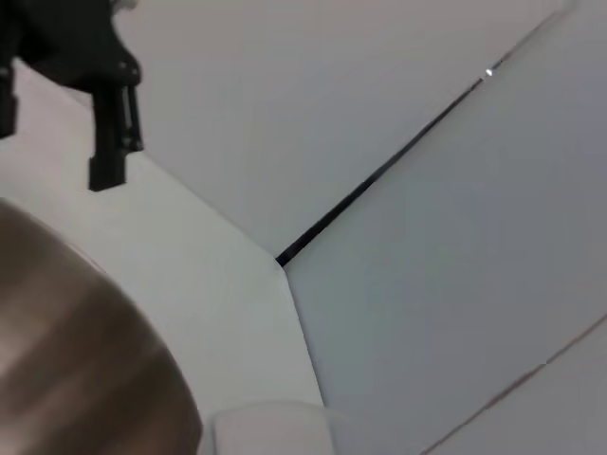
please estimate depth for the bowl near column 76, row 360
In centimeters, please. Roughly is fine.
About 29 cm.
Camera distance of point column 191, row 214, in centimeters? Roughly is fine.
About 71 cm.
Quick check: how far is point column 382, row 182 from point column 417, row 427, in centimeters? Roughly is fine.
About 36 cm.
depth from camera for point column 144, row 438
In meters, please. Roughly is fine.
About 0.28 m.
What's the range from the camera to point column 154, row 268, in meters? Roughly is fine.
About 0.54 m.
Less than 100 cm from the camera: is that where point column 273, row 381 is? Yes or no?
Yes.
